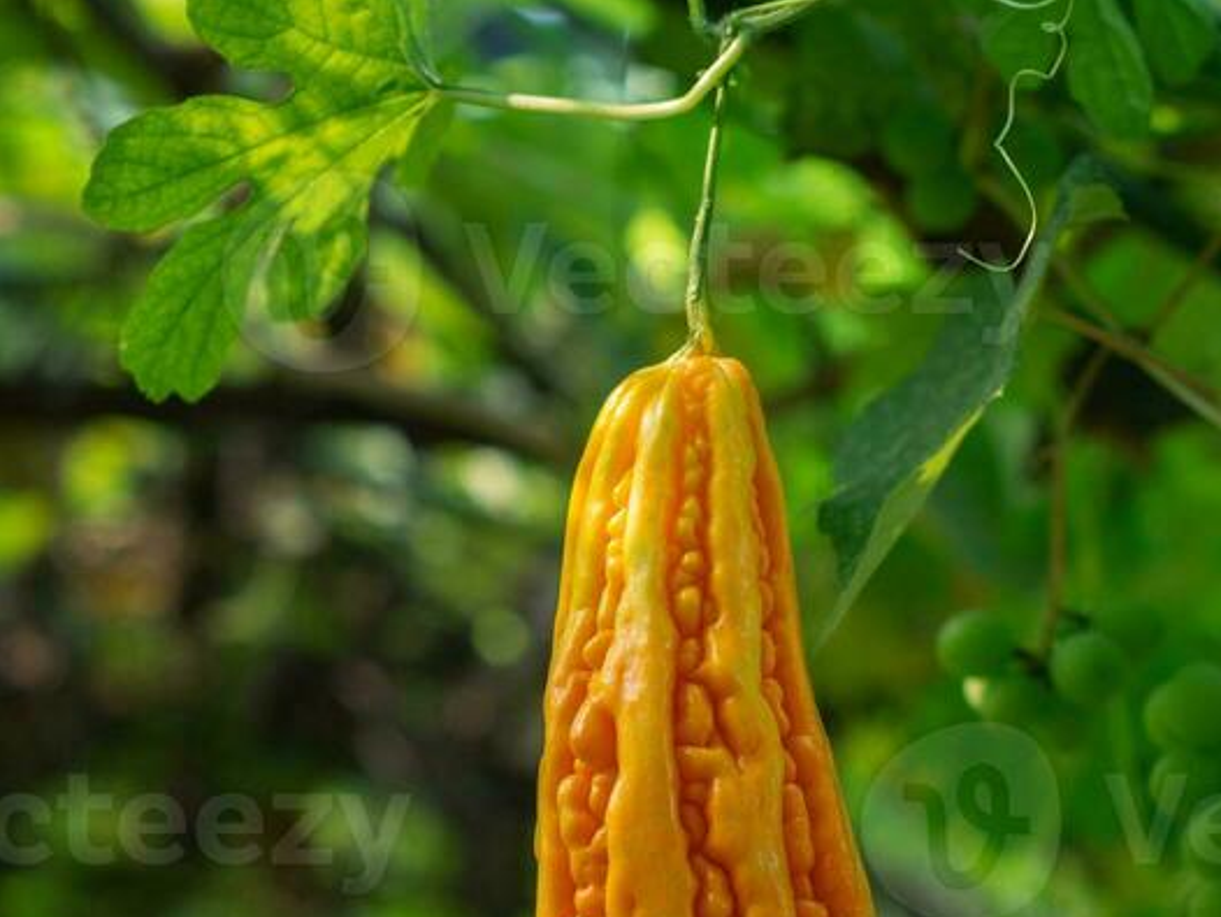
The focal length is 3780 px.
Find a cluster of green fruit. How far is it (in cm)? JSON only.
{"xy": [1217, 771], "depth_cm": 63.6}
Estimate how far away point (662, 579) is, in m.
0.493
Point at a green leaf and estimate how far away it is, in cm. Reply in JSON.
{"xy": [270, 147], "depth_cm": 53.0}
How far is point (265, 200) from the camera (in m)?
0.539
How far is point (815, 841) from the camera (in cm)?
49.4
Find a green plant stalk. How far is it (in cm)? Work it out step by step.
Location: (704, 235)
Endpoints: (692, 349), (723, 82)
Span in pixels = √((723 - 692)² + (349 - 82)²) = 269 px
Actual span ≈ 3.6 cm
Distance from the camera = focal length × actual span / span in pixels = 3780 × 3.6 / 269 = 50.6 cm
